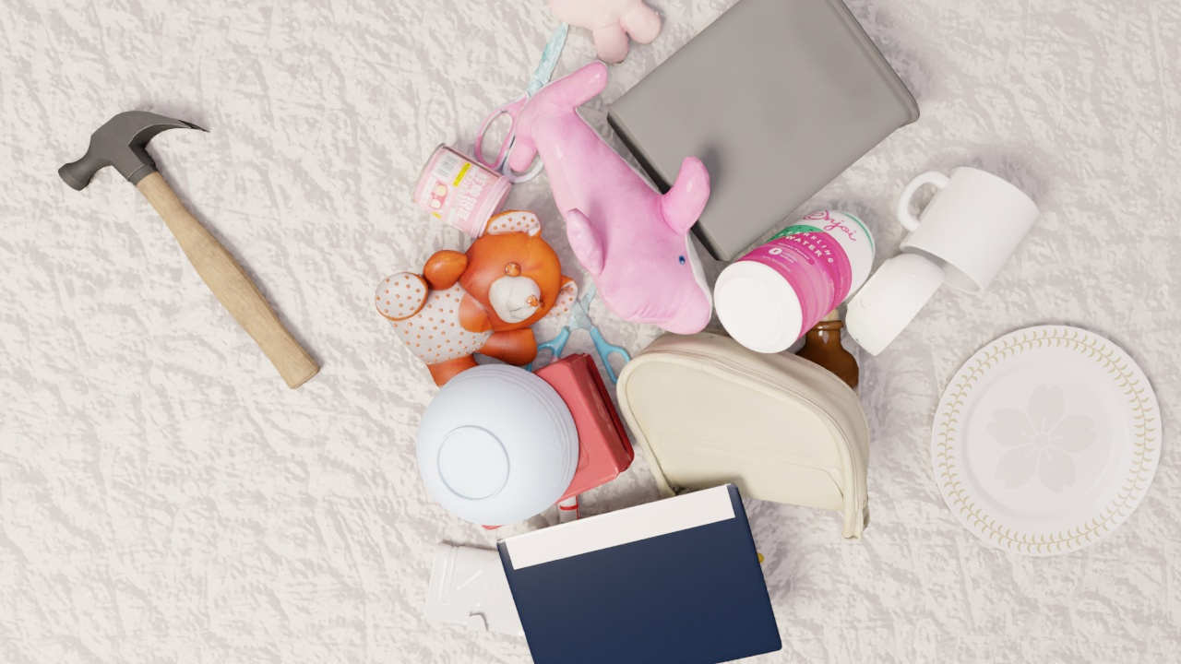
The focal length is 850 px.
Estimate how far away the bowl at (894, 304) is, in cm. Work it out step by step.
Edges: (926, 257), (855, 340)
Actual size parallel to the image plane ≈ 10.7 cm
Size in the image = sqrt((926 - 855)^2 + (340 - 257)^2) = 109 px
Distance = focal length * actual size / size in the image = 850 * 10.7 / 109 = 83.4 cm
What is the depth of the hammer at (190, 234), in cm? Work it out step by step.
Edges: (81, 156), (318, 371)
Actual size parallel to the image plane ≈ 31.3 cm
Size in the image = sqrt((318 - 81)^2 + (371 - 156)^2) = 320 px
Distance = focal length * actual size / size in the image = 850 * 31.3 / 320 = 83.1 cm
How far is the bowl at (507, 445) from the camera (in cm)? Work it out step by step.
Edges: (415, 445), (579, 445)
Actual size parallel to the image plane ≈ 14.5 cm
Size in the image = 579 - 415 = 164 px
Distance = focal length * actual size / size in the image = 850 * 14.5 / 164 = 75.2 cm
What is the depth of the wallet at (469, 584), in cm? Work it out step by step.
Edges: (425, 610), (517, 610)
Actual size parallel to the image plane ≈ 9.4 cm
Size in the image = 517 - 425 = 92 px
Distance = focal length * actual size / size in the image = 850 * 9.4 / 92 = 86.8 cm
